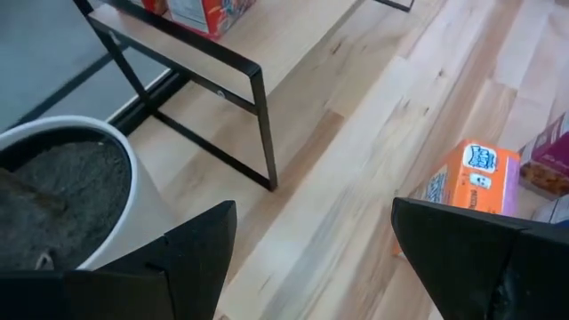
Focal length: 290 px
At what distance from the camera does the white pot at (x=67, y=190) appear (inches)? A rough figure will do.
8 inches
Next: the point at (x=450, y=30) or the point at (x=187, y=232), which is closer to the camera?
the point at (x=187, y=232)
Say how much deeper the point at (x=66, y=94) sits than the point at (x=198, y=57). (in inches) A rough figure will do.
51 inches
